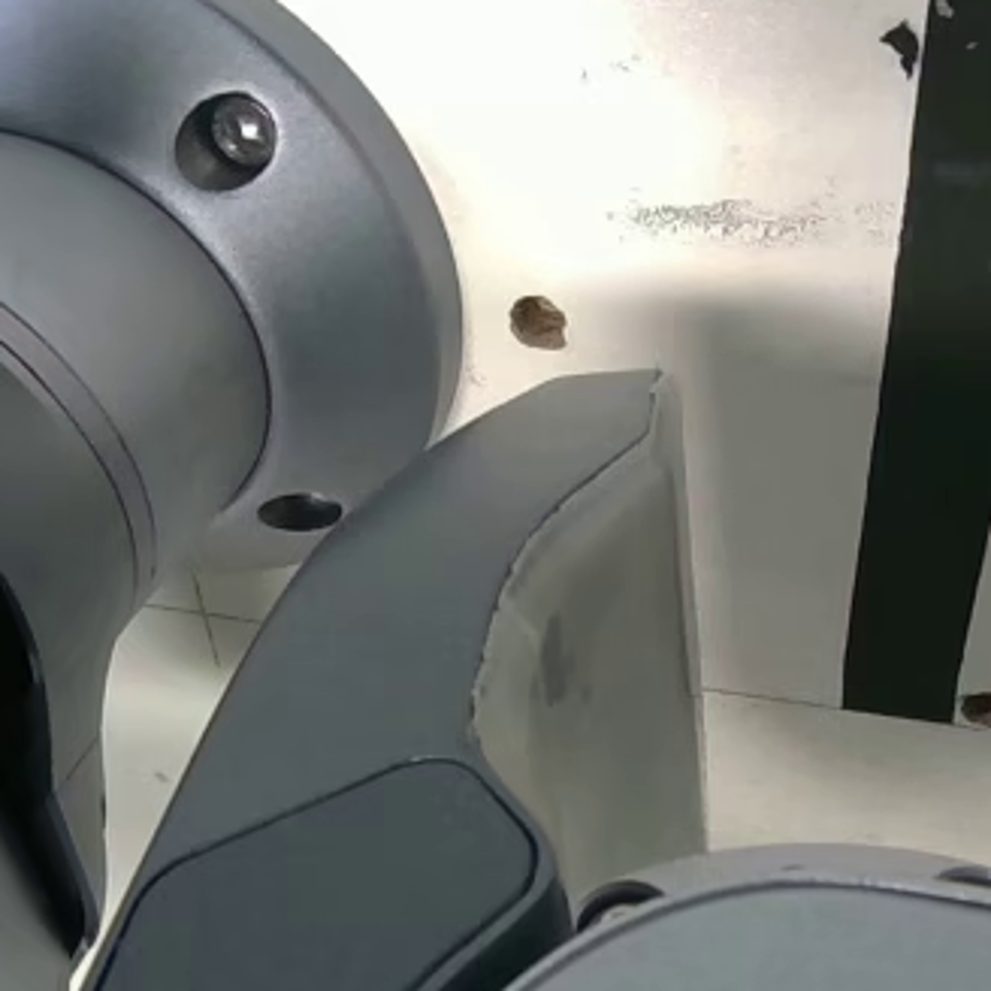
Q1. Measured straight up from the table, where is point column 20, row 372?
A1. About 58 millimeters.

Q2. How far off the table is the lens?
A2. About 154 millimeters.

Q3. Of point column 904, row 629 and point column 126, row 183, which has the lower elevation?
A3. Point column 904, row 629.

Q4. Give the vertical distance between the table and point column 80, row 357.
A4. About 50 millimeters.

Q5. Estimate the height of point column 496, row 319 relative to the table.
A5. About 0 millimeters.

